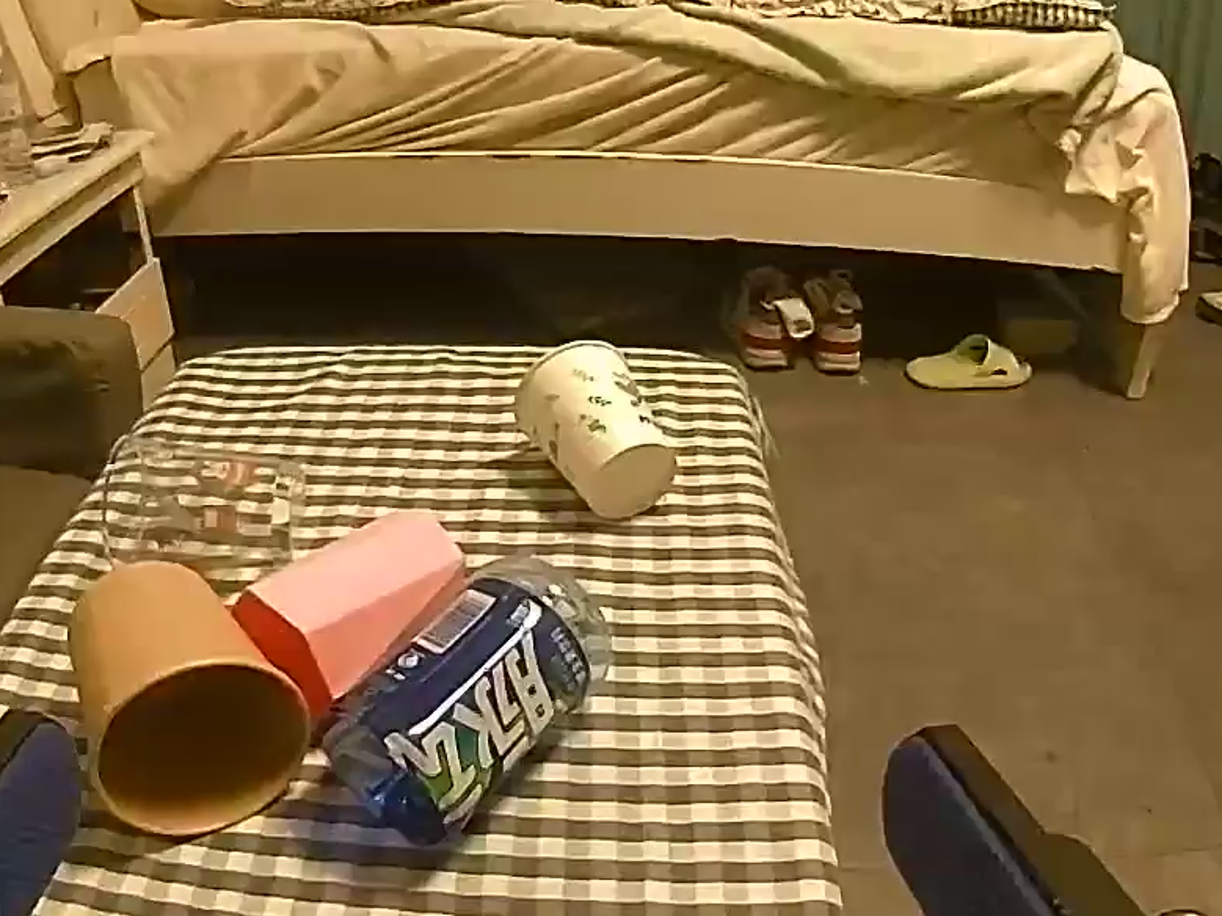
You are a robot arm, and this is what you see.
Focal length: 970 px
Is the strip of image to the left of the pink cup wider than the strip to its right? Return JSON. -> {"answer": "no"}
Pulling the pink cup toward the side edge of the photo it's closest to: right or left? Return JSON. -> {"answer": "left"}
